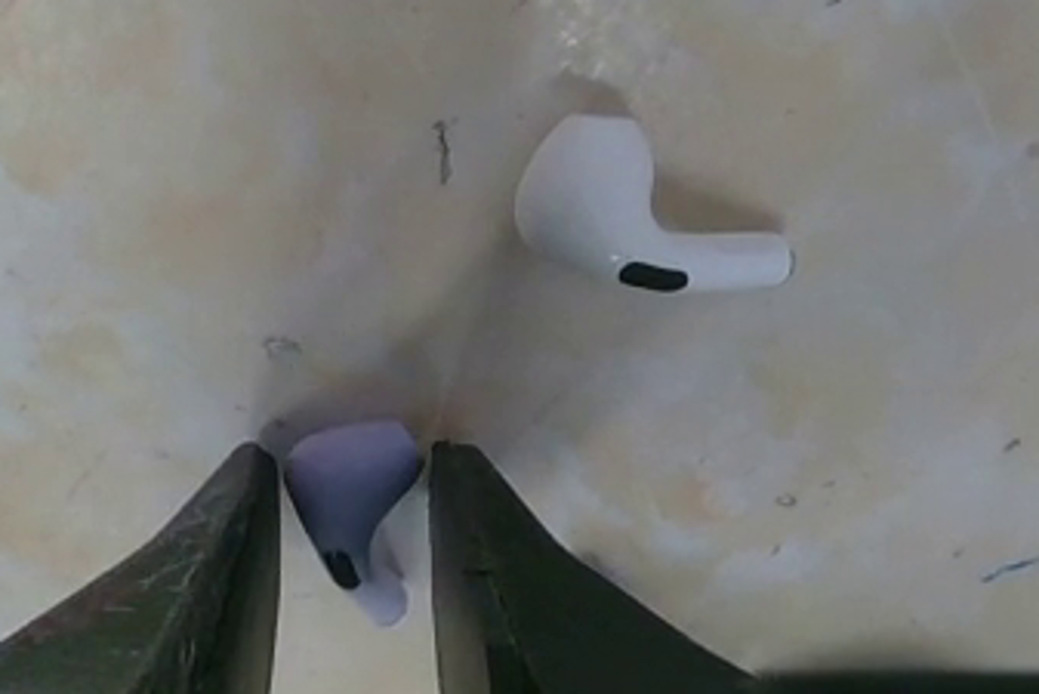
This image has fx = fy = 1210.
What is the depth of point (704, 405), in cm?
14.8
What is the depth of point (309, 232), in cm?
13.5
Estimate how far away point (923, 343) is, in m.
0.14
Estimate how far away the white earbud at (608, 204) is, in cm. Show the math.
Physical size ≈ 2.4 cm
Edges: (536, 149), (717, 289)
Size in the image = √((717 - 536)² + (289 - 149)²) = 229 px
Distance from the camera = focal length · physical size / size in the image = 1210 · 2.4 / 229 = 12.7 cm
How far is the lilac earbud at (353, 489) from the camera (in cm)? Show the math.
Physical size ≈ 2.0 cm
Edges: (353, 424), (353, 593)
Size in the image = 593 - 424 = 169 px
Distance from the camera = focal length · physical size / size in the image = 1210 · 2.0 / 169 = 14.3 cm
